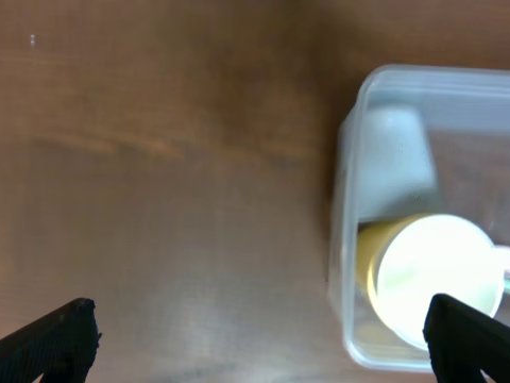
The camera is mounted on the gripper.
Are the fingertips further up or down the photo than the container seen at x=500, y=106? Down
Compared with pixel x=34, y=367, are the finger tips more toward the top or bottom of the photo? Top
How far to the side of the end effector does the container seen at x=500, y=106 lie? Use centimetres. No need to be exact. Right 18 centimetres
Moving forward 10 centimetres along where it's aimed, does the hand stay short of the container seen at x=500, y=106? Yes
